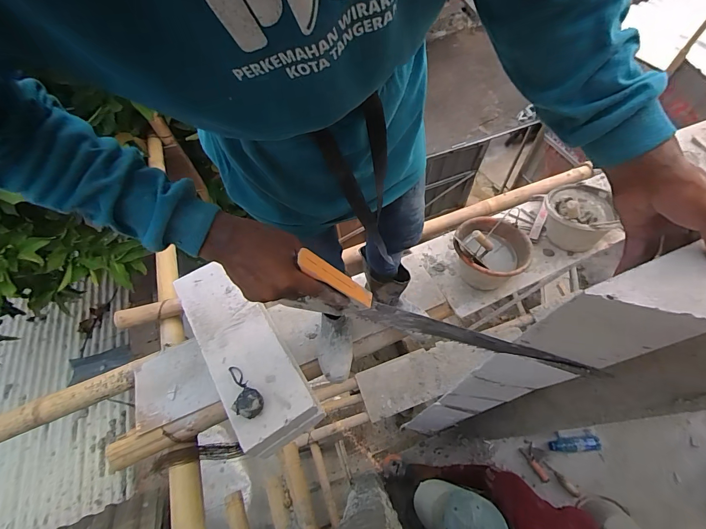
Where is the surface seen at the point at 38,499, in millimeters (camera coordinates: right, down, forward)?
(-1792, 1344, 1996)

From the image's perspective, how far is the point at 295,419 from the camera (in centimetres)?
85.6

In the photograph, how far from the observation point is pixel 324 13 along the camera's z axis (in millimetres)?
222

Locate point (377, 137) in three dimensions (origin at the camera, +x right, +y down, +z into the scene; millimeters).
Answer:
(30, -159, 438)

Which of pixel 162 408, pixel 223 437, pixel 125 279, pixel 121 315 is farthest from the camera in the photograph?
pixel 223 437

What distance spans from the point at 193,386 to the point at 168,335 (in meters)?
0.307

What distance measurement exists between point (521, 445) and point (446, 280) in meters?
0.941

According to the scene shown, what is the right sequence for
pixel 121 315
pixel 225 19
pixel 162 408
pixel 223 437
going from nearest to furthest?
pixel 225 19 < pixel 162 408 < pixel 121 315 < pixel 223 437

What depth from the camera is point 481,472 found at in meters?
1.325

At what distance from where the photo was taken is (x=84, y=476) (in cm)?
213.7

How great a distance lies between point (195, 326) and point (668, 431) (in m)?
2.045

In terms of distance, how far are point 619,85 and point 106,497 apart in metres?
2.879

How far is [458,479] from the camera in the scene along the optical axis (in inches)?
52.50

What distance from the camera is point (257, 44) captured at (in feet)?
0.758

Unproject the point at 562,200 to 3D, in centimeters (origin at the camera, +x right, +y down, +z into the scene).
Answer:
(73.3, -22.6, 122.4)

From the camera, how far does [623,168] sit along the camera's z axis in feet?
1.086

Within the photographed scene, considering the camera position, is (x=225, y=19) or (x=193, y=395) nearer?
(x=225, y=19)

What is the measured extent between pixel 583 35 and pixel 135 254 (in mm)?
1873

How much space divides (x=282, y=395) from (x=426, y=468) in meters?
0.894

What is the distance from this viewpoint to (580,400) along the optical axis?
843 millimetres

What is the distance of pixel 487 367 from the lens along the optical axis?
58.7cm

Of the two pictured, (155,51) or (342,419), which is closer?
(155,51)
